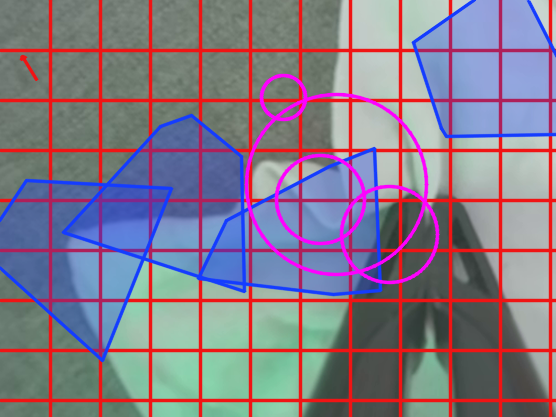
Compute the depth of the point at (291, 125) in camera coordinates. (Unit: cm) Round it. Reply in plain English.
About 12 cm.
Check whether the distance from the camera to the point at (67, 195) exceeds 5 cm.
yes
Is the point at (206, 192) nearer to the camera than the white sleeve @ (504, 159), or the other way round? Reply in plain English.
The nearer one is the white sleeve @ (504, 159).
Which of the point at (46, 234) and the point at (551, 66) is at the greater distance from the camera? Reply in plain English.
It's the point at (46, 234).
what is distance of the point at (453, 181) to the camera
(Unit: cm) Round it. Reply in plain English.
About 10 cm from the camera.
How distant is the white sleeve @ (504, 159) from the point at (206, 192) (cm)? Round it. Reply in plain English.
It's about 6 cm.
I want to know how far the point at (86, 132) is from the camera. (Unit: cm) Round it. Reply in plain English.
That's 13 cm.
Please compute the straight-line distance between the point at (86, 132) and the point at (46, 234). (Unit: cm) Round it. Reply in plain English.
My estimate is 2 cm.
